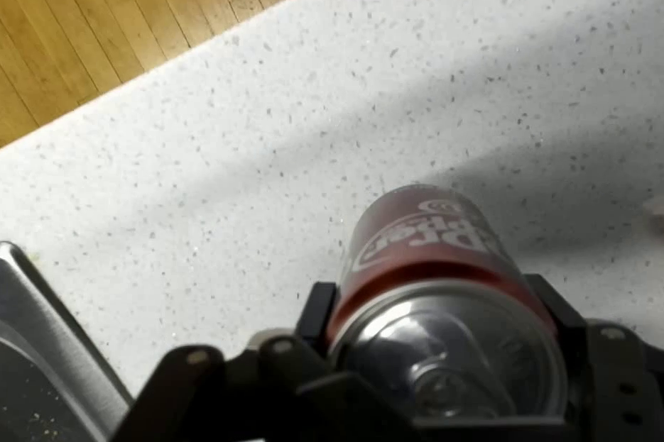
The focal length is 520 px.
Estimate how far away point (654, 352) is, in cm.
12.0
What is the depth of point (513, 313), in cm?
12.0
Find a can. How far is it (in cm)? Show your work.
Location: (442, 327)
Endpoints: (337, 301), (540, 301)
Span in pixels = 540 − 337 = 203 px
Real span ≈ 4.8 cm
Distance = focal length × real span / span in pixels = 520 × 4.8 / 203 = 12.3 cm
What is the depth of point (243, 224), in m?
0.270
